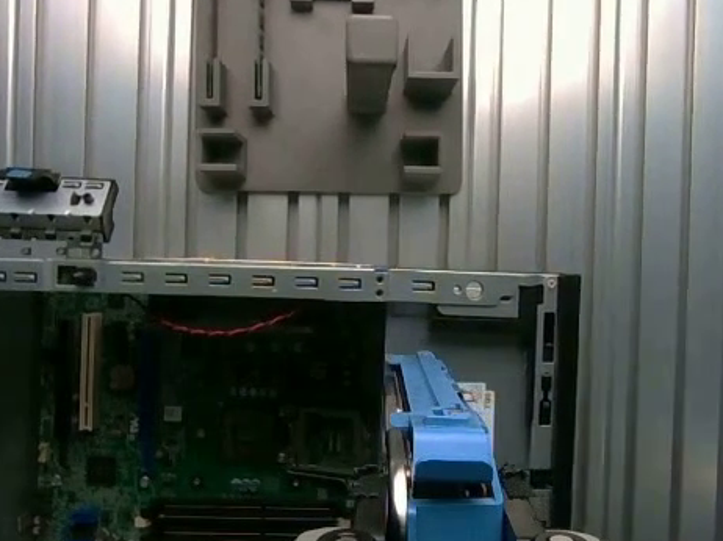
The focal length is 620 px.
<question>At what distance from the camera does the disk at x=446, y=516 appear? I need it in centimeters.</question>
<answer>13.3 centimetres</answer>
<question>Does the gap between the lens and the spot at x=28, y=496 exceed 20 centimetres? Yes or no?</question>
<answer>yes</answer>
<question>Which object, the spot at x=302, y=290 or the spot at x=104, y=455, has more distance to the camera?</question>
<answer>the spot at x=104, y=455</answer>
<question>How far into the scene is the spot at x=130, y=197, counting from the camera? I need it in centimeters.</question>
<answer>49.1 centimetres</answer>
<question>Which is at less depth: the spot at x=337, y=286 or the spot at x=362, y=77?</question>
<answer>the spot at x=337, y=286</answer>
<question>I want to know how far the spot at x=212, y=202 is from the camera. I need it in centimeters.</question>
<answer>49.1 centimetres</answer>
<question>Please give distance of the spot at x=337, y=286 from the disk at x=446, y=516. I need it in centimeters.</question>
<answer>19.4 centimetres</answer>
